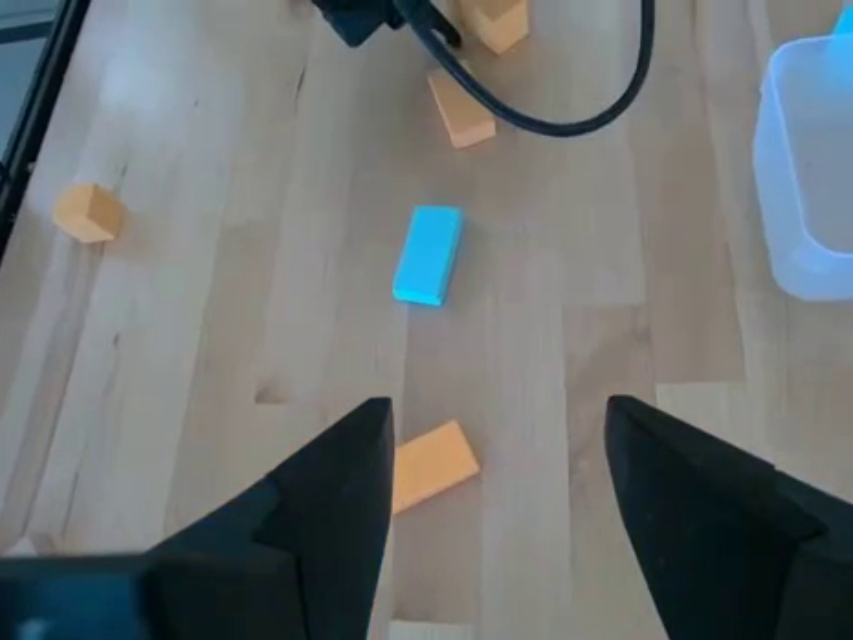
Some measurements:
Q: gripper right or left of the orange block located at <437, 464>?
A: right
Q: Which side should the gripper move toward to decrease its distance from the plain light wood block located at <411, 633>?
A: left
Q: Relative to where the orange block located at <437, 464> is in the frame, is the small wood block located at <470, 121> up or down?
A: up
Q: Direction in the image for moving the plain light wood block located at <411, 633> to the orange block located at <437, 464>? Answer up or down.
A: up
